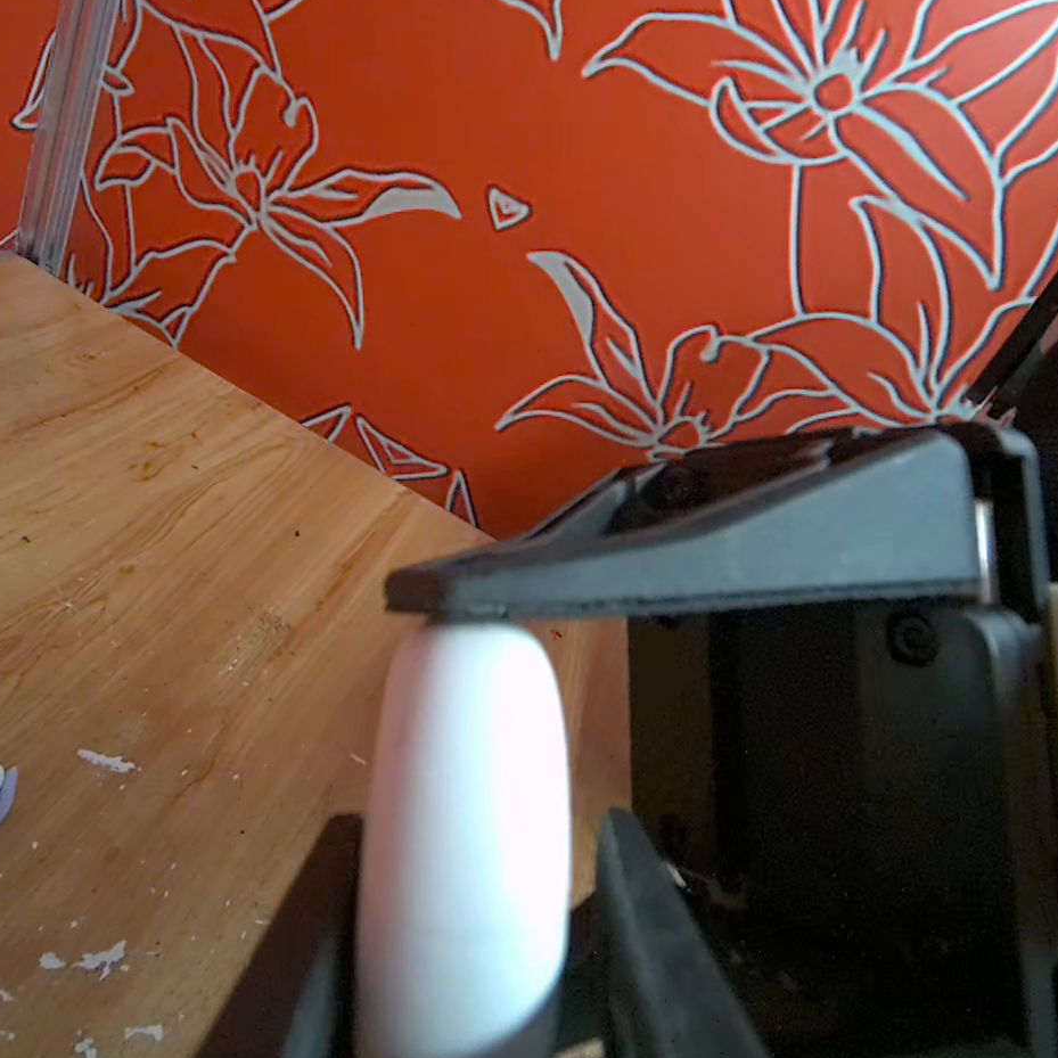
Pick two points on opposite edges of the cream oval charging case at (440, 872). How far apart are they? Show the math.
Physical size ≈ 2.0 cm
Endpoints: (360, 871), (570, 876)
Size in the image = √((570 - 360)² + (876 - 871)²) = 210 px
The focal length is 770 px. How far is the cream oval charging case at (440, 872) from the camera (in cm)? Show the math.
Distance = focal length · physical size / size in the image = 770 · 2.0 / 210 = 7.3 cm
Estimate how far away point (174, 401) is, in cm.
68.6
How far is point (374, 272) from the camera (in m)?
0.76
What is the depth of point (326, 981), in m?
0.07
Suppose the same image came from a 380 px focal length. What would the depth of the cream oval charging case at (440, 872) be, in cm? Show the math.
Distance = focal length · physical size / size in the image = 380 · 2.0 / 210 = 3.6 cm
